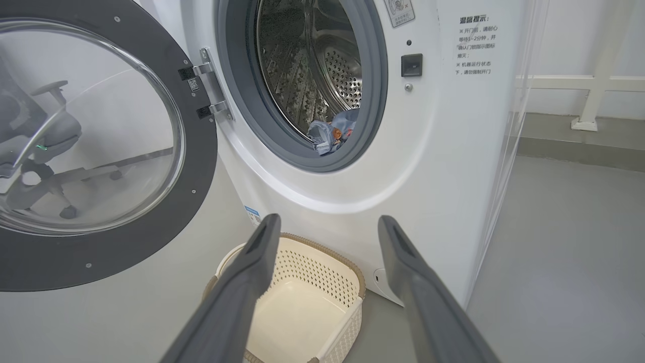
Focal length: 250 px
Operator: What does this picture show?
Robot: A front-loading washing machine stands with its door open and some fabric in its drum, above a cream basket on the floor, with two dark gripper fingers in the foreground.
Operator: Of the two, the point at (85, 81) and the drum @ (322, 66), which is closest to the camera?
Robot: the point at (85, 81)
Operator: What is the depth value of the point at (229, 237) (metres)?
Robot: approximately 0.759 m
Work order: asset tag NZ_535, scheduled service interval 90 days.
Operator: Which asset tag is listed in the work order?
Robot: NZ_535
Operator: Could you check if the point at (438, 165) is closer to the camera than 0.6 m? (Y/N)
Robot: Y
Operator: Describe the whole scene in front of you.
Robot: A white front-loading washing machine has its round door swung open to the left, and a bit of blue and orange material sits at the front of its metal drum. A cream perforated basket rests on the grey floor below the opening, between your two dark gripper fingers. Pale surfaces and a white frame-like structure are visible to the right of the machine.
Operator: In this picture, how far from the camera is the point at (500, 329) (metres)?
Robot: approximately 0.394 m
